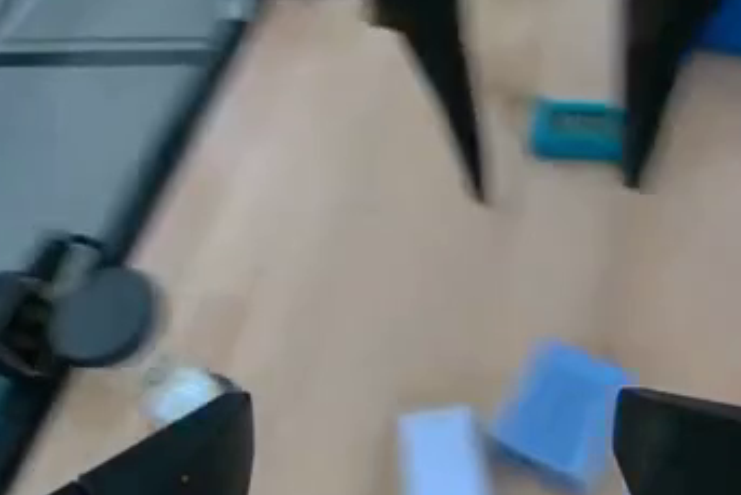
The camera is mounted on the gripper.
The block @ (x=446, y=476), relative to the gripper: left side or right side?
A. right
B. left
A

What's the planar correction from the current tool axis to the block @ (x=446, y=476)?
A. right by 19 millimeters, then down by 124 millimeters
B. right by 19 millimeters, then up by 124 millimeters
A

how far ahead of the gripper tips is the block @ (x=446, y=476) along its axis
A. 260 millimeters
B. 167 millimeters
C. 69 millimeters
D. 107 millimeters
B

